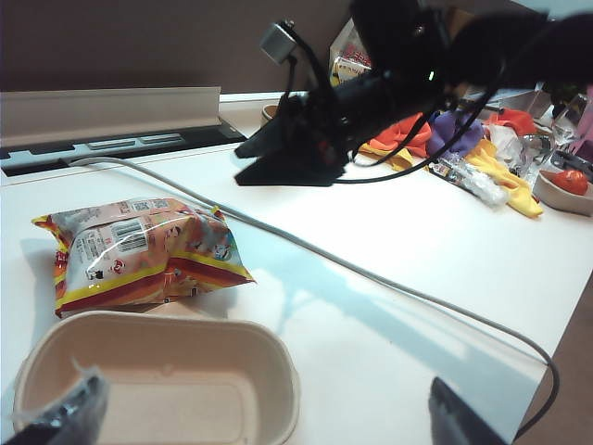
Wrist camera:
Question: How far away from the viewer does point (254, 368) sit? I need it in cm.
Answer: Roughly 36.5 cm from the viewpoint.

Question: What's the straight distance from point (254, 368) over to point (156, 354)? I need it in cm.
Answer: Just about 8.3 cm.

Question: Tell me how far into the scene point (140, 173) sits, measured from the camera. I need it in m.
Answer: Depth: 0.566 m.

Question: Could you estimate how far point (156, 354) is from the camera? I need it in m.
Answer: It's 0.348 m away.

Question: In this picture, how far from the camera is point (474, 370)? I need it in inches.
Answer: About 18.7 in.

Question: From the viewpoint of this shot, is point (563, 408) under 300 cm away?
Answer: Yes

